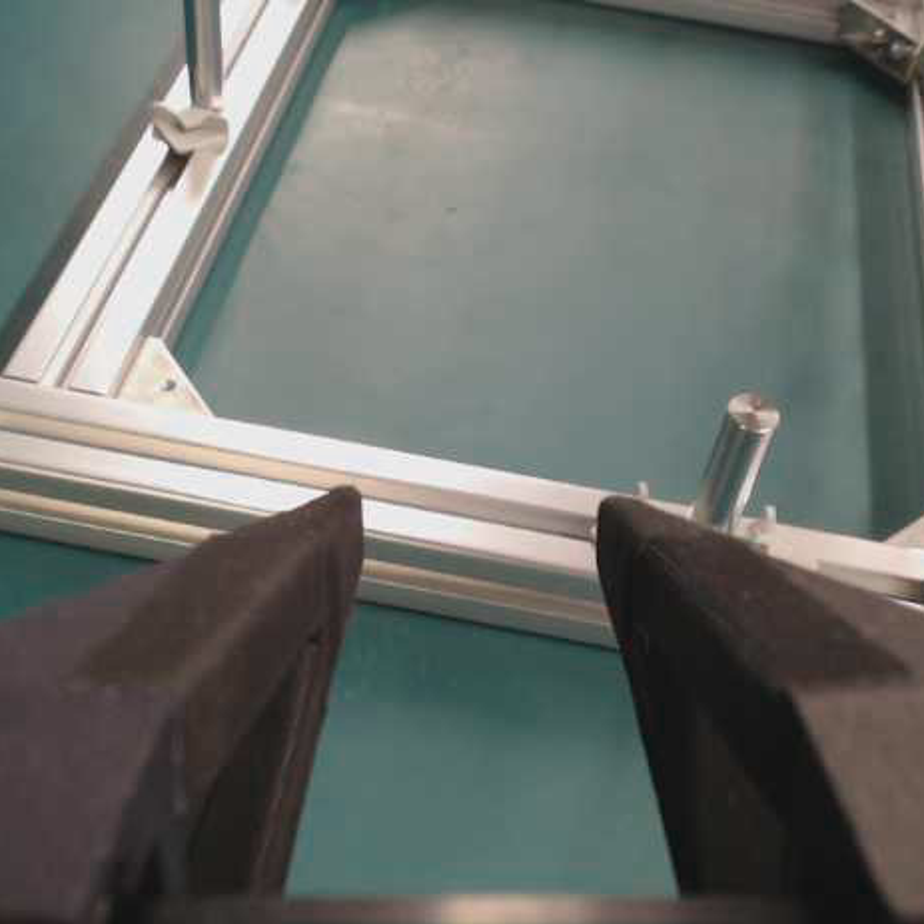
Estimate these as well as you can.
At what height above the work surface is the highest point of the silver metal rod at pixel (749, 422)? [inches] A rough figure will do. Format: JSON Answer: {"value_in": 3}
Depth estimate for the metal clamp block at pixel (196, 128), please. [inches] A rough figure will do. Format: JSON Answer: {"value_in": 17}
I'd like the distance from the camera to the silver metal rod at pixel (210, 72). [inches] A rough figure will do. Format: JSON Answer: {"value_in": 17}
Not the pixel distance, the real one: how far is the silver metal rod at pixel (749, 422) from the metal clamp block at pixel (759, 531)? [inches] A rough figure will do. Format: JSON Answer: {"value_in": 2}
